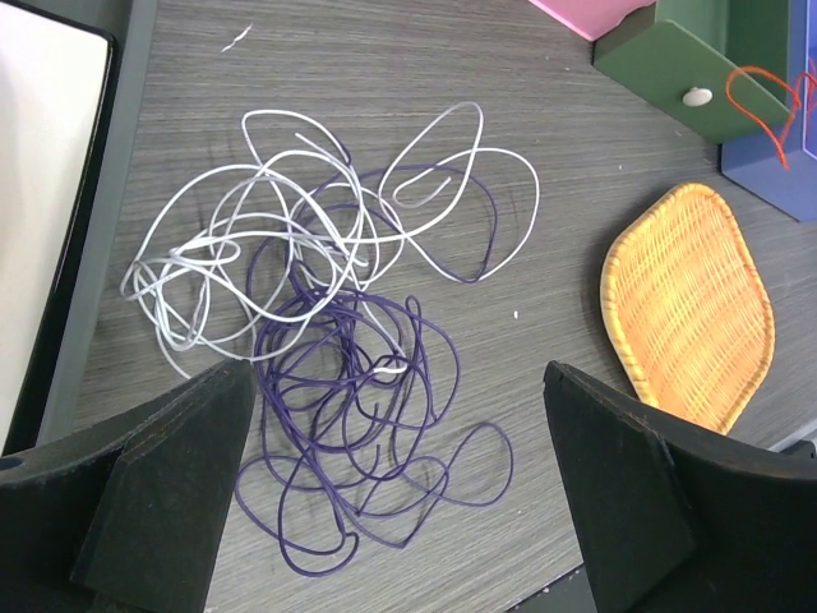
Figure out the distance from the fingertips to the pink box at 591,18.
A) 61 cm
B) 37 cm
B
